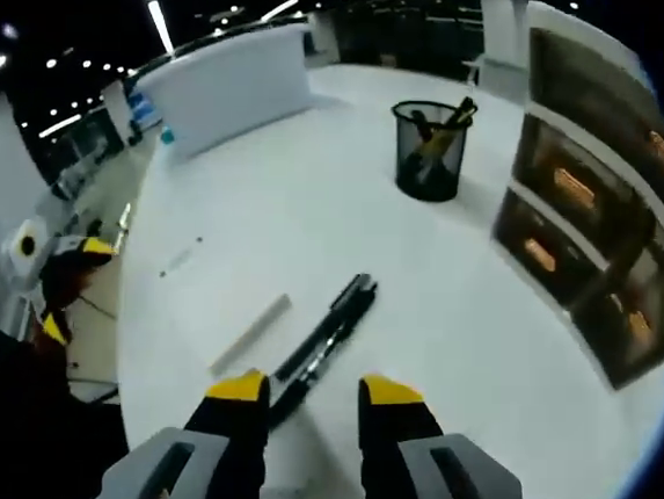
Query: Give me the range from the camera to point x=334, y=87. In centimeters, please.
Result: ~74.9 centimeters
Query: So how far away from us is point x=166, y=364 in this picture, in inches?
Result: ~6.7 inches
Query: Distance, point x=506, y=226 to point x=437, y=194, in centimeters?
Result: ~9.3 centimeters
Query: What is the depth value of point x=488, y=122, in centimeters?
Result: ~43.8 centimeters
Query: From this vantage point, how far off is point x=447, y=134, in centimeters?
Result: ~20.2 centimeters
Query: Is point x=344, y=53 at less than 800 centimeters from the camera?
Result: yes
